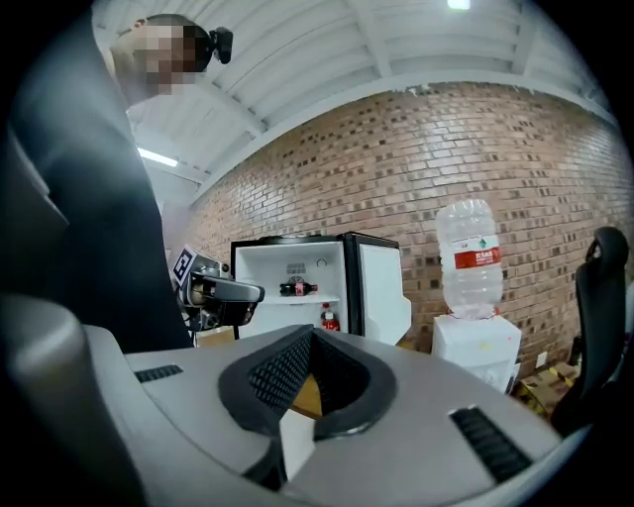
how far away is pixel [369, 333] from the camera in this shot About 16.4 inches
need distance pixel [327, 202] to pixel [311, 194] About 5.9 inches
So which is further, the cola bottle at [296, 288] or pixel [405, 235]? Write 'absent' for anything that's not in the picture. Pixel [405, 235]
